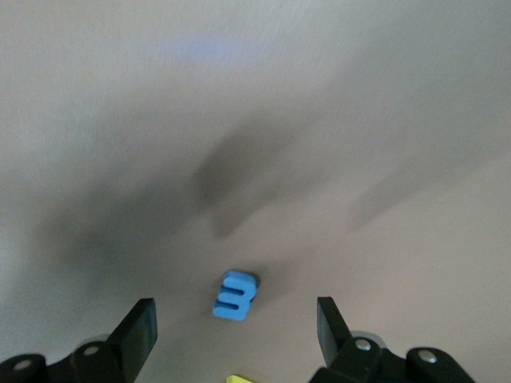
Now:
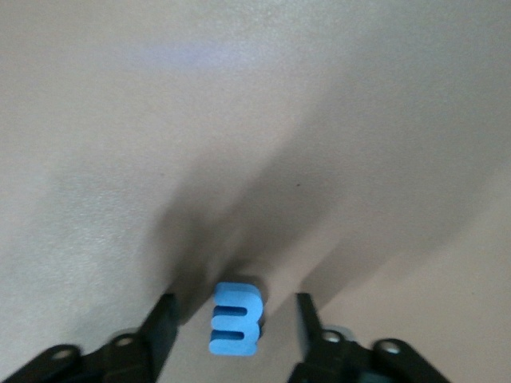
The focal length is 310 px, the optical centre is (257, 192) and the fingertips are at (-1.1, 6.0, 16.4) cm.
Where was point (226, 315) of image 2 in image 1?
[228, 293]
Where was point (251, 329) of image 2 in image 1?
[244, 304]
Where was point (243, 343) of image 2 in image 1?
[237, 312]
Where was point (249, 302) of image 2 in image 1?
[246, 286]
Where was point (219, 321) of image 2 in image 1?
[223, 296]
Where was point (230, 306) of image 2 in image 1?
[232, 288]
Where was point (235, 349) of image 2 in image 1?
[231, 315]
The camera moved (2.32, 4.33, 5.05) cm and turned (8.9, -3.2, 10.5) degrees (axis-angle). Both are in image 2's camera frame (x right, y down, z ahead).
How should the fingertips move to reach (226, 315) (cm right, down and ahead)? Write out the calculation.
In image 1: (228, 293)
Lens distortion: small
Without the rotation = (228, 293) rotated by (-8.9, 3.2, -10.5) degrees = (269, 351)
Shift in x = 269 - 226 = 43 px
Pixels from centre = 269 - 257 = 12 px
Depth = (focal length * move right - pixels from centre * move ahead) / shift = (310 * 2.32 - 12 * 5.05) / 43 = (719.2 - 60.6) / 43 = 658.6 / 43 = 15.3 cm
Right of the camera = (x - centre x) * depth / focal length = (226 - 257) * 15.3 / 310 = -1.5 cm
Down from the camera = (y - centre y) * depth / focal length = (315 - 192) * 15.3 / 310 = 6.1 cm
Offset = (right, down, depth) - fingertips = (-1.5, 6.1, 15.3) - (-1.1, 6.0, 16.4) = (-0.4, 0.1, -1.1) cm
Would closing now pinch that exact spot? yes
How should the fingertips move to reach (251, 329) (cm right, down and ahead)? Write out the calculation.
In image 1: (244, 304)
Lens distortion: small
Without the rotation = (244, 304) rotated by (-8.9, 3.2, -10.5) degrees = (288, 361)
Shift in x = 288 - 251 = 37 px
Pixels from centre = 288 - 257 = 31 px
Depth = (focal length * move right - pixels from centre * move ahead) / shift = (310 * 2.32 - 31 * 5.05) / 37 = (719.2 - 156.55) / 37 = 562.65 / 37 = 15.2 cm
Right of the camera = (x - centre x) * depth / focal length = (251 - 257) * 15.2 / 310 = -0.3 cm
Down from the camera = (y - centre y) * depth / focal length = (329 - 192) * 15.2 / 310 = 6.7 cm
Offset = (right, down, depth) - fingertips = (-0.3, 6.7, 15.2) - (-1.1, 6.0, 16.4) = (0.8, 0.7, -1.2) cm
Would closing now pinch that exact spot? yes
